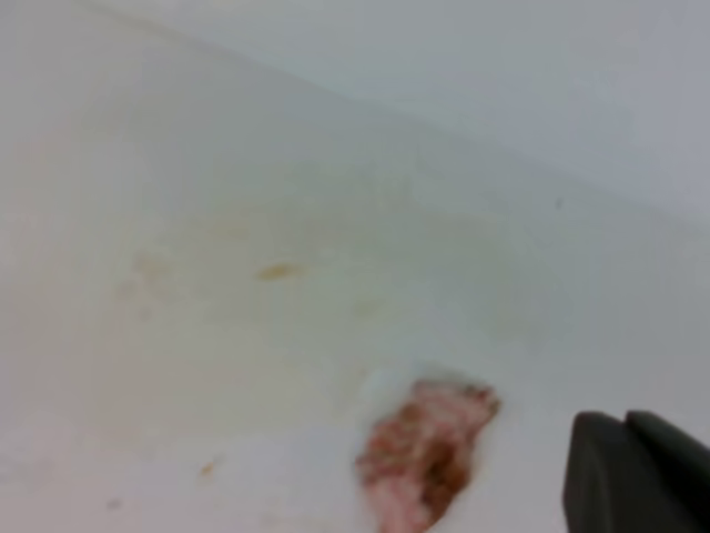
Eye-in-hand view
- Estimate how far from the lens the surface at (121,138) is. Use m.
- It's 0.617 meters away.
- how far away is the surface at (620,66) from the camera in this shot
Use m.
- 0.514 meters, roughly.
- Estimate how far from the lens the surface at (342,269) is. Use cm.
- Maybe 55.4 centimeters.
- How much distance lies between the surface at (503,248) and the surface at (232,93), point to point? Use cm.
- ~30.0 centimeters
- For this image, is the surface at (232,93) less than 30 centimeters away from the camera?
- No.
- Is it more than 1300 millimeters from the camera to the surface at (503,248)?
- No.
